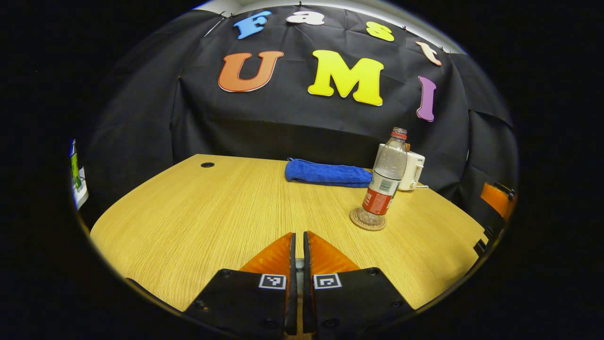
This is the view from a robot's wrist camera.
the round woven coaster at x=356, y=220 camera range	286 millimetres.
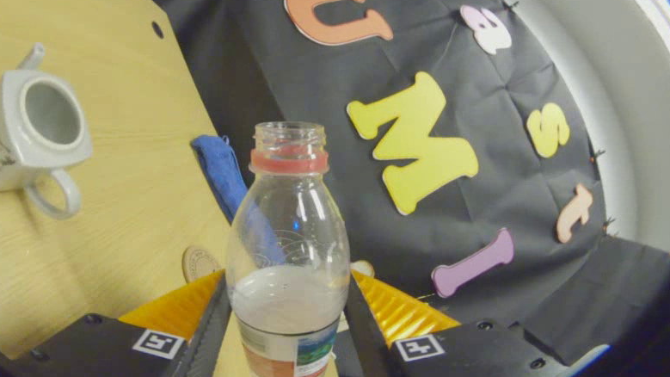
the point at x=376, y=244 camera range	734 millimetres.
